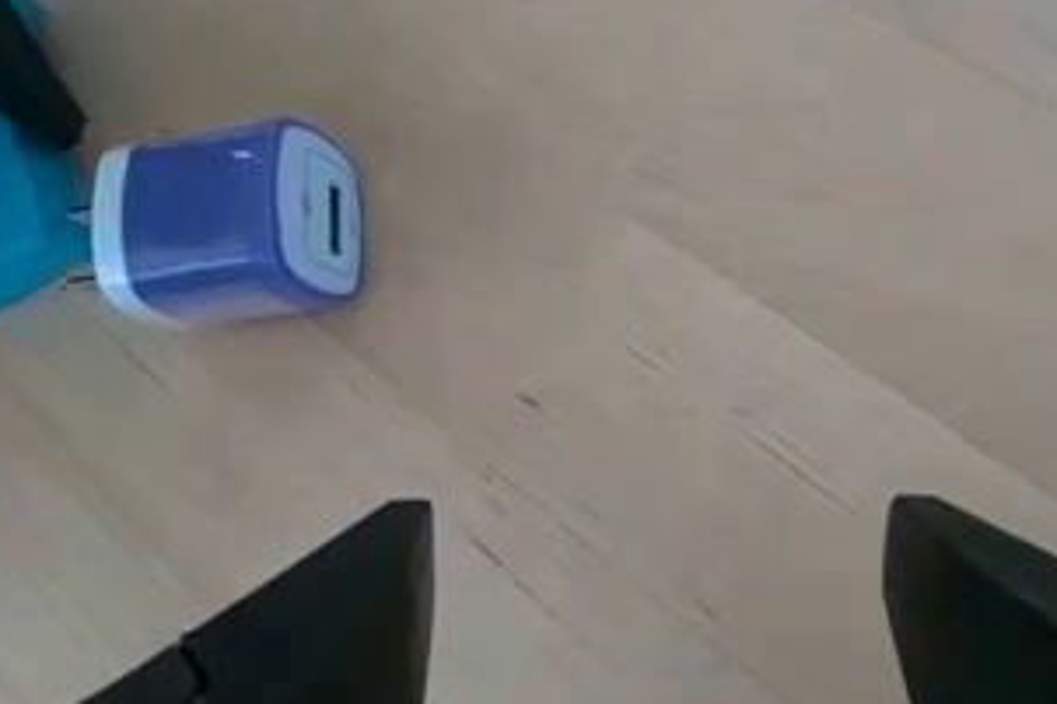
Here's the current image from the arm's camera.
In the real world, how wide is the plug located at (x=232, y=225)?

0.031 meters or so.

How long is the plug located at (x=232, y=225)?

It comes to about 0.043 meters.

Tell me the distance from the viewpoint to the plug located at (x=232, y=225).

Estimated at 0.179 meters.

